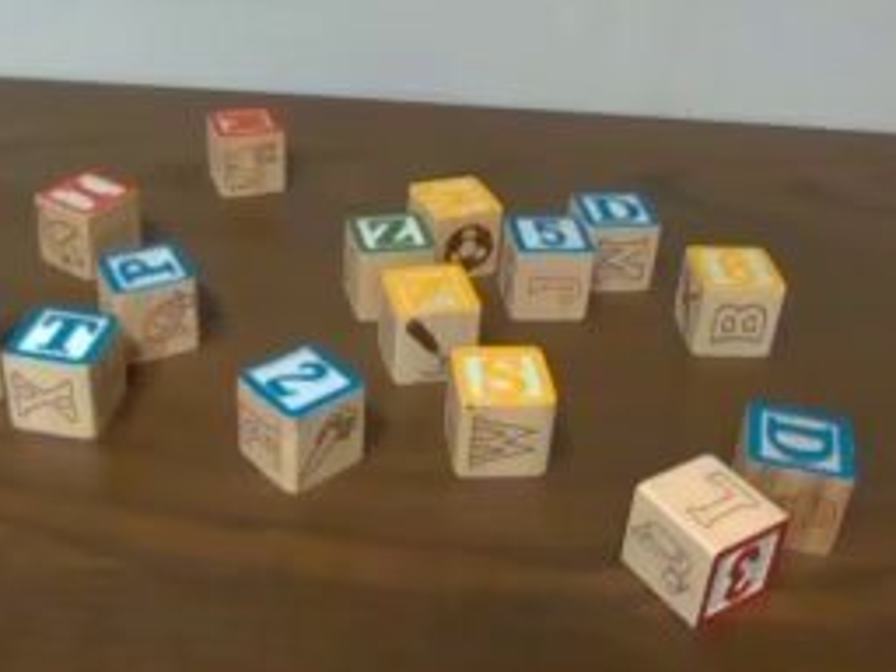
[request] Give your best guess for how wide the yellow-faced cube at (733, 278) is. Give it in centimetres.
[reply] It measures about 3.7 centimetres.
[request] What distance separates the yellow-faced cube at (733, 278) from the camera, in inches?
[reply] It's about 16.0 inches away.
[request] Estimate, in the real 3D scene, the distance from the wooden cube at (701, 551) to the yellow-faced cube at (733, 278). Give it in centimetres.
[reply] Around 13.6 centimetres.
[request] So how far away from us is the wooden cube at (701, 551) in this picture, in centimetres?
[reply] That's 30.1 centimetres.
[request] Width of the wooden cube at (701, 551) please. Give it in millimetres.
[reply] About 46 millimetres, judging by the image.
